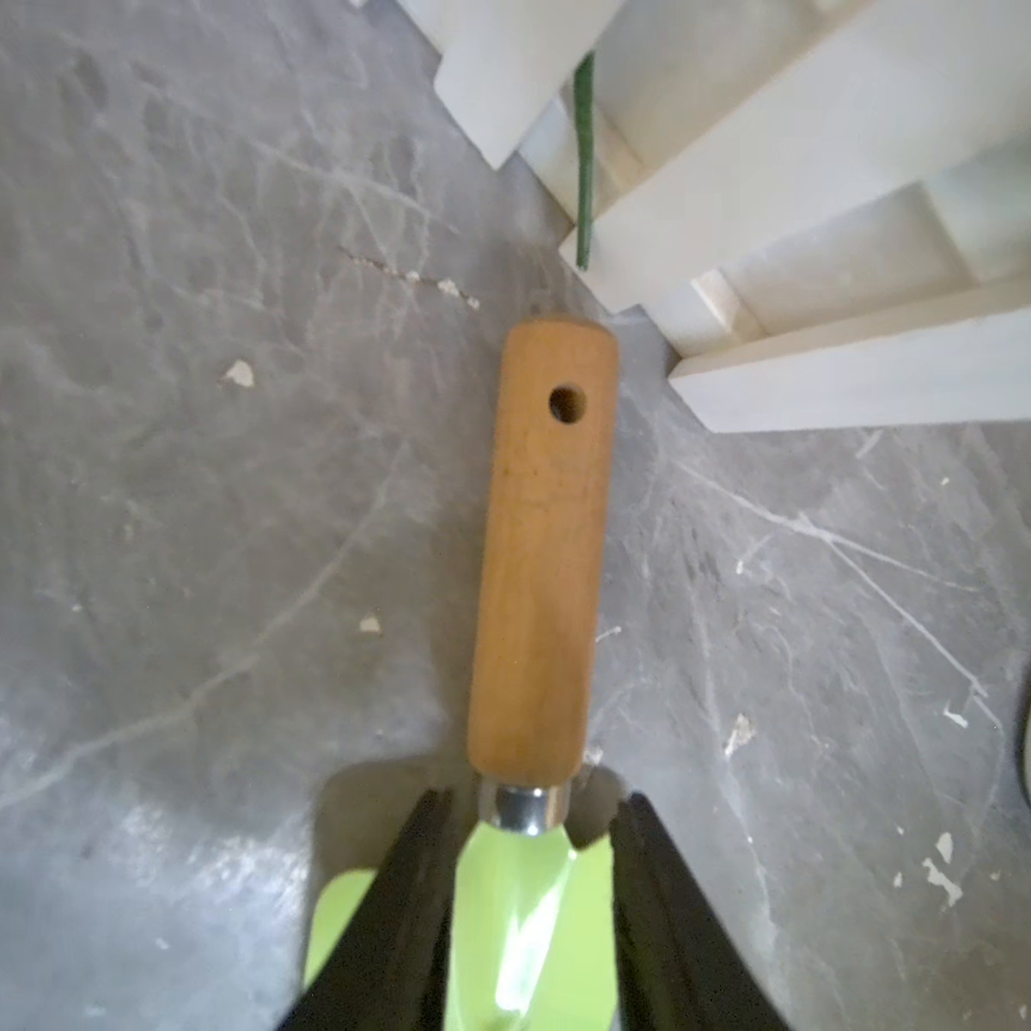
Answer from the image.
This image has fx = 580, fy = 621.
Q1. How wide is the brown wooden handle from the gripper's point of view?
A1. 0.022 meters wide.

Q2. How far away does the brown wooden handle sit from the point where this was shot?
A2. Estimated at 0.106 meters.

